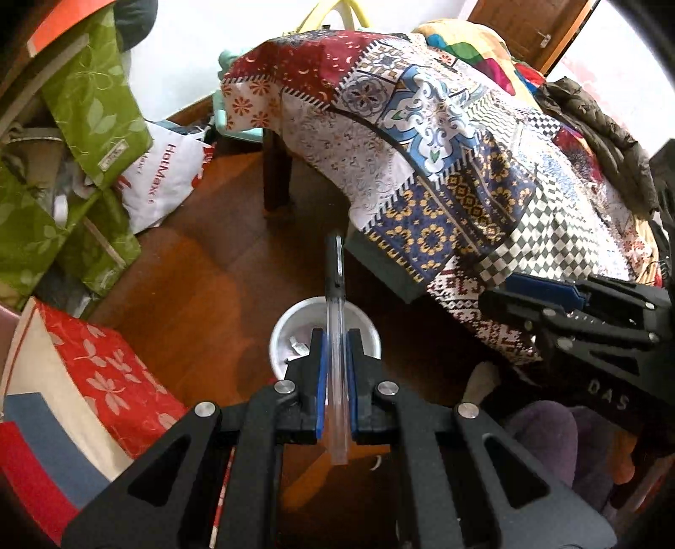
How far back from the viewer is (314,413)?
0.068m

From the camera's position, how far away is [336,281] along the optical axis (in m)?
0.135

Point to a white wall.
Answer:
(185,55)

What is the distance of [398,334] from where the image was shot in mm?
648

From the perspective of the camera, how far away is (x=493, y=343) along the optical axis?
1.159 ft

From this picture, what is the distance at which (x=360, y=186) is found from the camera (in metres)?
0.313

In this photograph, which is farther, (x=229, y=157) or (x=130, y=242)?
(x=229, y=157)

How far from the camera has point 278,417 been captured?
6.7cm

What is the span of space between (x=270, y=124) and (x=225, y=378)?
54.0 cm

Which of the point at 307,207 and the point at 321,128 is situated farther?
the point at 307,207

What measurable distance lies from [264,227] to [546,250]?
64.6cm

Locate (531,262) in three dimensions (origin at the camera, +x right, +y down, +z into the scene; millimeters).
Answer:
(276, -15, 294)

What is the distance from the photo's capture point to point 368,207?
293mm

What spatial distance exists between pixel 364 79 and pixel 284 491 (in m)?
0.802

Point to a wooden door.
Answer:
(523, 25)

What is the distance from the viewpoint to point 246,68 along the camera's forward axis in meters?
0.299

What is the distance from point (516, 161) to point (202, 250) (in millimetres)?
709

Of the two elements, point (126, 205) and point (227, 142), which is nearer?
point (126, 205)

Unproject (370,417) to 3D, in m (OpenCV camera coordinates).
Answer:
(0.009, 0.042, 0.066)
